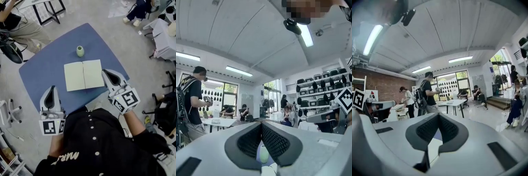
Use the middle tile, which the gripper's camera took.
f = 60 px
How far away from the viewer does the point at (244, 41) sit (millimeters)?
1589 millimeters
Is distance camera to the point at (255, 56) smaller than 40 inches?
no
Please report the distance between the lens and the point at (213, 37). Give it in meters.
1.239 meters
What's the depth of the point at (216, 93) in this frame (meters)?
3.287 meters
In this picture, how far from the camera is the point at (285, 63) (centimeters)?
267.5 centimeters
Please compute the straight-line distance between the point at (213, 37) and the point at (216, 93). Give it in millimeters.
3053 millimeters
